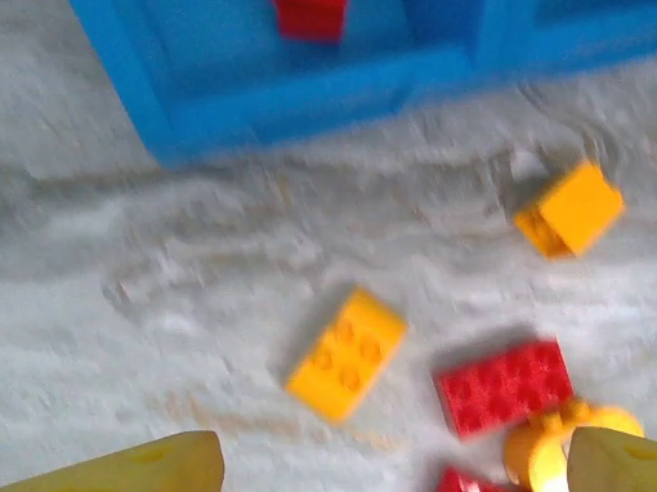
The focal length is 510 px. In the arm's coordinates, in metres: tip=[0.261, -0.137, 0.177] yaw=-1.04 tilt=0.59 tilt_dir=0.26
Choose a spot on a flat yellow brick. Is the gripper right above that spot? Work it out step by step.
Flat yellow brick: at (344, 353)
Where the gripper would land: (338, 381)
Gap right in the image ≈ 0.003 m
Gap up in the image ≈ 0.012 m
Image right, in the arm's axes = (cos(yaw), sin(yaw)) = (cos(-1.04), sin(-1.04)) = (0.506, -0.862)
Image up, in the arm's axes = (-sin(yaw), cos(yaw)) = (0.862, 0.506)
Move = gap right × image right + gap up × image up = 0.003 × (0.506, -0.862) + 0.012 × (0.862, 0.506) = (0.012, 0.003) m
Target = tip + move = (0.261, -0.137) + (0.012, 0.003) = (0.273, -0.134) m
Distance to move = √(0.012² + 0.003²) = 0.012 m
Lined up (within 0.02 m)? 0.012 < 0.02, so yes
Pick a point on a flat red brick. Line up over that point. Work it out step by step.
Flat red brick: at (503, 387)
Where the gripper would land: (338, 381)
Gap right in the image ≈ 0.081 m
Gap up in the image ≈ -0.005 m
Image right, in the arm's axes = (cos(yaw), sin(yaw)) = (cos(-1.04), sin(-1.04)) = (0.506, -0.862)
Image up, in the arm's axes = (-sin(yaw), cos(yaw)) = (0.862, 0.506)
Move = gap right × image right + gap up × image up = 0.081 × (0.506, -0.862) + (-0.005) × (0.862, 0.506) = (0.037, -0.072) m
Target = tip + move = (0.261, -0.137) + (0.037, -0.072) = (0.298, -0.209) m
Distance to move = √(0.037² + (-0.072)²) = 0.081 m
Lined up before the move (within 0.02 m)? 0.081 ≥ 0.02, so no
